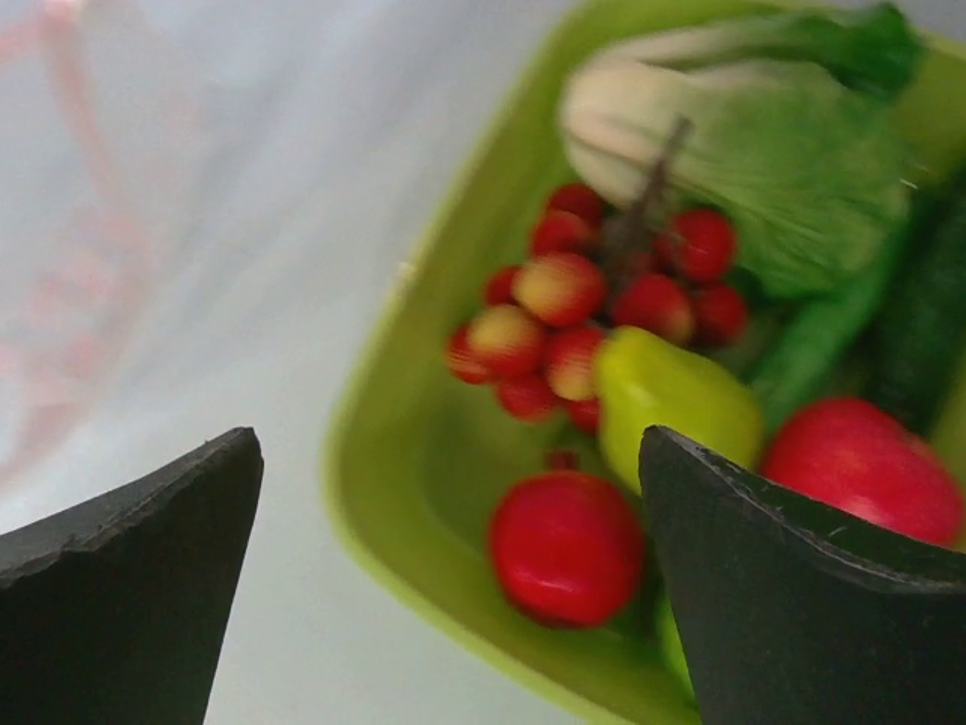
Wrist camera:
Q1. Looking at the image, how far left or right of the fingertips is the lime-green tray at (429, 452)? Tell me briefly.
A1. Looks like 1.2 cm to the left.

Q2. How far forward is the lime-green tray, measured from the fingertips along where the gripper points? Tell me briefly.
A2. 11.8 cm or so.

